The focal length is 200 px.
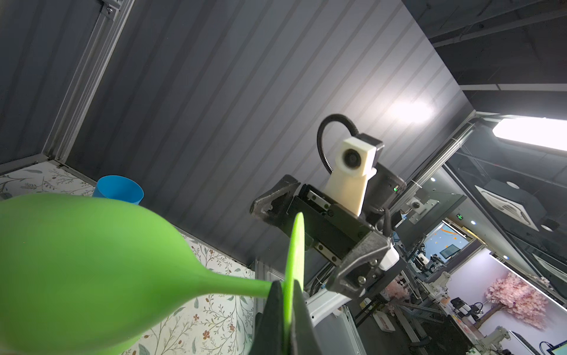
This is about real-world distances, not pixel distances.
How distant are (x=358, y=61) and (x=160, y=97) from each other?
0.597 metres

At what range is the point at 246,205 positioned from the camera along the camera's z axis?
2.406 ft

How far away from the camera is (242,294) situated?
0.103 meters

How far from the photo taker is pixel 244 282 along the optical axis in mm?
104

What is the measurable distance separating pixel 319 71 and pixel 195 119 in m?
0.404

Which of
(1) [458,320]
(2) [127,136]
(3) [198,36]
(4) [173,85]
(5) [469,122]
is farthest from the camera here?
(1) [458,320]

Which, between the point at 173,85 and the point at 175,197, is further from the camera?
the point at 175,197

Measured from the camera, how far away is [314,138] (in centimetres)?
66.8

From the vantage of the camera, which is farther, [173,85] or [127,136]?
[127,136]

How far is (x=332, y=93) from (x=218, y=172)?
444mm

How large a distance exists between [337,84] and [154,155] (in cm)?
61.7

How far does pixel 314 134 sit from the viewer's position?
26.13 inches

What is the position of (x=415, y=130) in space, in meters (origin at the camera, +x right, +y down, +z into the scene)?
(0.461, -0.154, 0.692)

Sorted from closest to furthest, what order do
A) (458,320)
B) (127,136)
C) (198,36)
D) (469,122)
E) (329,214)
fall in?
(329,214) → (198,36) → (127,136) → (469,122) → (458,320)

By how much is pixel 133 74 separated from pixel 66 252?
65.3 centimetres

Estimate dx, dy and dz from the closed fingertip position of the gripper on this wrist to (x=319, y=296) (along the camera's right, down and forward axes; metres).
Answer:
(0.093, 0.241, 0.427)

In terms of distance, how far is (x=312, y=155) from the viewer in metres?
0.689

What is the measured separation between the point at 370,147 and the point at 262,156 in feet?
1.649

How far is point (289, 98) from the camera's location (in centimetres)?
61.7

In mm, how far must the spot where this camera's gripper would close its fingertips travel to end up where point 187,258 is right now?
54

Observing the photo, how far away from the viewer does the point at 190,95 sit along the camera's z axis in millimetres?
589

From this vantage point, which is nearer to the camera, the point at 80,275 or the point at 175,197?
the point at 80,275

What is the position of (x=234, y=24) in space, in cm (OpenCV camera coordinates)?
(-13.6, -38.8, 53.9)

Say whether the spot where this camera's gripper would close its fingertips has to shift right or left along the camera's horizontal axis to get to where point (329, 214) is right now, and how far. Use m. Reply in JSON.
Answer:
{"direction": "right", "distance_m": 0.055}

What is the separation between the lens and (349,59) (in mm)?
594

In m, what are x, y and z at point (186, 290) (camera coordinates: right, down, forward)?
(-0.050, 0.054, 0.102)

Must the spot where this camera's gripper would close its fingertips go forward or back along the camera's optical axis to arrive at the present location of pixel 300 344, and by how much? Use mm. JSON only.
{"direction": "back", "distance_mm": 34}
